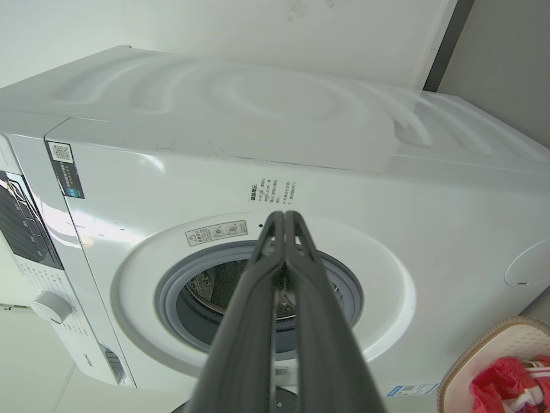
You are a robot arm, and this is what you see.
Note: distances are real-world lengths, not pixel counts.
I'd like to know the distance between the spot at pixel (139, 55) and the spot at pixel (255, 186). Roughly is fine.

approximately 49 centimetres

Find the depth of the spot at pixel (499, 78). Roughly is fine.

approximately 59 centimetres

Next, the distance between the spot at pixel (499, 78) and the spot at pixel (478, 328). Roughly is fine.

approximately 53 centimetres

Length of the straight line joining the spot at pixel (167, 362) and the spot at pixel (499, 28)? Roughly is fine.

approximately 101 centimetres

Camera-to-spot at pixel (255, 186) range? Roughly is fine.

approximately 30 centimetres

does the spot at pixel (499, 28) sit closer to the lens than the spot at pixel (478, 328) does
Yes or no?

no

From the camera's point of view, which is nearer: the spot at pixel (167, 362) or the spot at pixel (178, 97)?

the spot at pixel (178, 97)

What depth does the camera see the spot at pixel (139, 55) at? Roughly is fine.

approximately 59 centimetres

